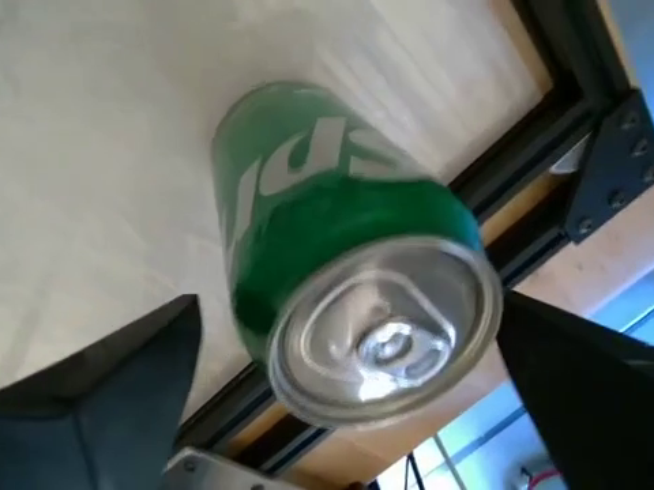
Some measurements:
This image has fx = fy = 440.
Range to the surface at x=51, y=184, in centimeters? 17.7
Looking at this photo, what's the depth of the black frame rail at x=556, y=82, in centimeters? 21.3
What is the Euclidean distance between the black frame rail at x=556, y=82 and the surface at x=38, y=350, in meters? 0.287
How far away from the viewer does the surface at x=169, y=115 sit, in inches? 6.9
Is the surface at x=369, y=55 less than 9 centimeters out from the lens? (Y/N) N
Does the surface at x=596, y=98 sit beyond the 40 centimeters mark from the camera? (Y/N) N
